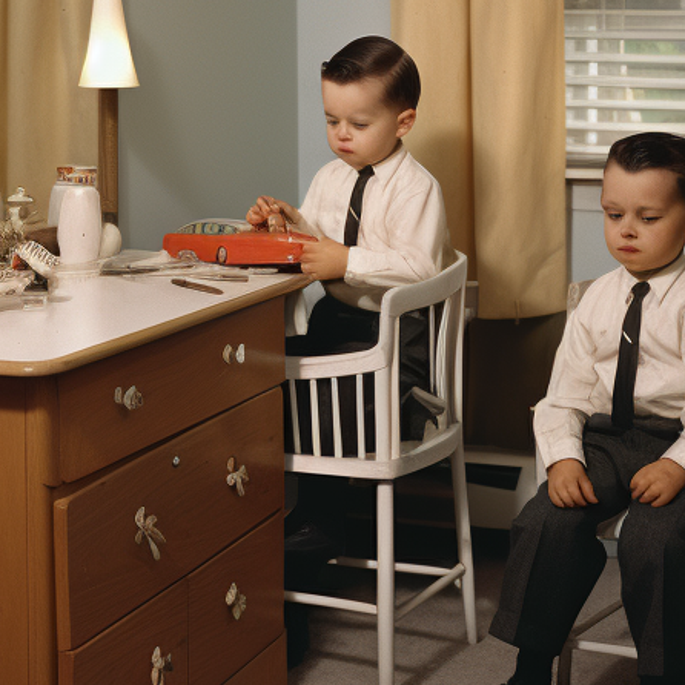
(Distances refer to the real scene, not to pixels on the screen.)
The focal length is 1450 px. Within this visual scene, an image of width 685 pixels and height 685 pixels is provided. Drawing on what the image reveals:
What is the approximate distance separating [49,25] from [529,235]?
1301 mm

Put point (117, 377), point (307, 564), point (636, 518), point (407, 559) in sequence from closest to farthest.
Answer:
point (117, 377) < point (636, 518) < point (307, 564) < point (407, 559)

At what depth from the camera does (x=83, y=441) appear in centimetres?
208

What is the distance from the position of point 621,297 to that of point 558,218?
86 cm

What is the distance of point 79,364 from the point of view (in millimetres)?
1991

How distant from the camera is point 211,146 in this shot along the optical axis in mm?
3446

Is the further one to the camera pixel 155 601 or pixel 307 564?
pixel 307 564

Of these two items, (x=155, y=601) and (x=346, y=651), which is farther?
(x=346, y=651)

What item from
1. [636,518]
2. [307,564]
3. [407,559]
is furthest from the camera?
[407,559]

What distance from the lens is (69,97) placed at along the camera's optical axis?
2.87 metres

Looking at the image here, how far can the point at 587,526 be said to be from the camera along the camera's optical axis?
2593 millimetres

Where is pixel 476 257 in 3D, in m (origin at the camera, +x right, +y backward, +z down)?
(0.33, -3.55, -0.21)

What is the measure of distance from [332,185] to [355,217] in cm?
11

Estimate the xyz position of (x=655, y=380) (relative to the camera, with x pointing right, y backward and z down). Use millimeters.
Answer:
(565, -2634, 67)

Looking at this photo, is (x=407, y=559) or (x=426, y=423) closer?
(x=426, y=423)

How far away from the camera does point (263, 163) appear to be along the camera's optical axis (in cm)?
369

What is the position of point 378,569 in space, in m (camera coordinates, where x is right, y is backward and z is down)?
(0.07, -2.77, 0.42)

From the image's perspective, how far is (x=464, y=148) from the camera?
3.53 meters

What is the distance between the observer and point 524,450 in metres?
3.69

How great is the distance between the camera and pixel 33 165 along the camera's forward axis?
2775 mm

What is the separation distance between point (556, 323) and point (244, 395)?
1.29 metres

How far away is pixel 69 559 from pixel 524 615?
91 cm

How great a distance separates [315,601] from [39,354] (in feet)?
3.44
